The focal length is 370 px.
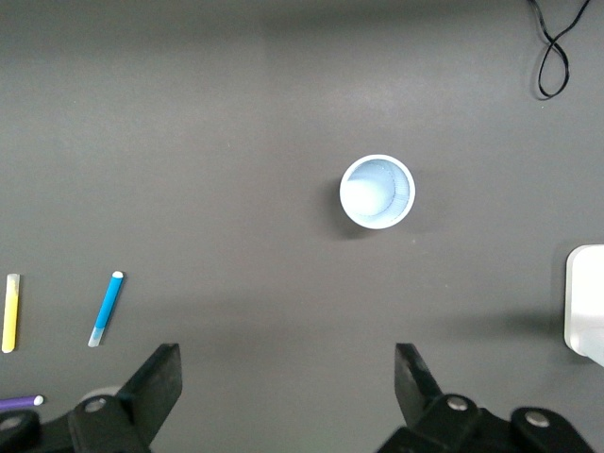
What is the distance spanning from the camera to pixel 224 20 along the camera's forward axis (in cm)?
52.0

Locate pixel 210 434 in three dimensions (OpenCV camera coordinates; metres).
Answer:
(-0.155, 0.342, 0.600)

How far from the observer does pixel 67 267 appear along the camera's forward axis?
1.887 feet

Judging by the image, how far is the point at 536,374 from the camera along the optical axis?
56.4 cm

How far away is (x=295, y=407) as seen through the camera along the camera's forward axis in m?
0.587

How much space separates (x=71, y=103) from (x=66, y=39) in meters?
0.091

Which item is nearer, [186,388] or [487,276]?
[487,276]

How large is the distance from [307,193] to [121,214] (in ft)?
0.948

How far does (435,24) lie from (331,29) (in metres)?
0.146

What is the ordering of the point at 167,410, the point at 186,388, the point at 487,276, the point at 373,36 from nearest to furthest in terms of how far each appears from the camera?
1. the point at 167,410
2. the point at 373,36
3. the point at 487,276
4. the point at 186,388

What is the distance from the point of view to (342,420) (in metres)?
0.587

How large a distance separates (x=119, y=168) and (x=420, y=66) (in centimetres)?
46.9

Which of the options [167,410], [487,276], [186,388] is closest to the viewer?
[167,410]

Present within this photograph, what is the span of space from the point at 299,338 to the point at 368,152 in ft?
0.997

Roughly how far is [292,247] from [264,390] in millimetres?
238

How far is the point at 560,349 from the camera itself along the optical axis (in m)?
0.558

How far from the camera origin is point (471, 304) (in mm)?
555

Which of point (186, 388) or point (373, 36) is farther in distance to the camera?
point (186, 388)

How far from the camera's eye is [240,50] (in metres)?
0.524

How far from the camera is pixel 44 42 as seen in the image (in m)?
0.534

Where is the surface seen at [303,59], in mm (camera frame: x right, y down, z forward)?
(-1, -241, 522)

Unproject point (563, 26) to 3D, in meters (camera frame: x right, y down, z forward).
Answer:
(0.360, -0.279, 0.502)

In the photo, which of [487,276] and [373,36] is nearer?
[373,36]
